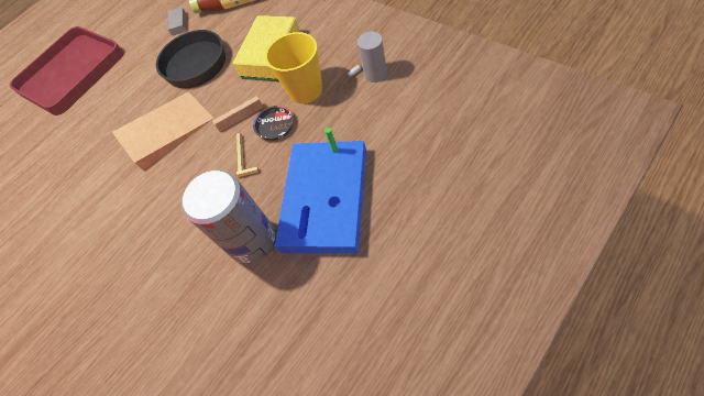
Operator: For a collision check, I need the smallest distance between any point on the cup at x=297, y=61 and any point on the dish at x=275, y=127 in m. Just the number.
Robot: 0.018
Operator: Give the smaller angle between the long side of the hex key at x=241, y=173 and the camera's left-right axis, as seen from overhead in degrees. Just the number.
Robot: 80
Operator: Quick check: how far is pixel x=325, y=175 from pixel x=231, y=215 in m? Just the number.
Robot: 0.152
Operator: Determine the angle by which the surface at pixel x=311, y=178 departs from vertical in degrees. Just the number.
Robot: 90
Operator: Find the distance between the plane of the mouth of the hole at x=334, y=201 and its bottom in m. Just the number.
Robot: 0.013
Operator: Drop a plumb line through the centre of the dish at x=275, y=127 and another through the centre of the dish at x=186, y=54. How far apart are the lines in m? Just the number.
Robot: 0.224
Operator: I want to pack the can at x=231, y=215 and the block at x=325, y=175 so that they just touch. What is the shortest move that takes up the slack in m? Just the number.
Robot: 0.008
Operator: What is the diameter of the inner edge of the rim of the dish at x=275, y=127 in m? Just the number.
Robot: 0.056
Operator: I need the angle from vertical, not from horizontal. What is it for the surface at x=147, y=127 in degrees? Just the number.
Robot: 80
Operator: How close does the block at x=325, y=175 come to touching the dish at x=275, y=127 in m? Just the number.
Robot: 0.034
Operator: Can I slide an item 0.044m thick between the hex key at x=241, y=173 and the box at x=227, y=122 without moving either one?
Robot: no
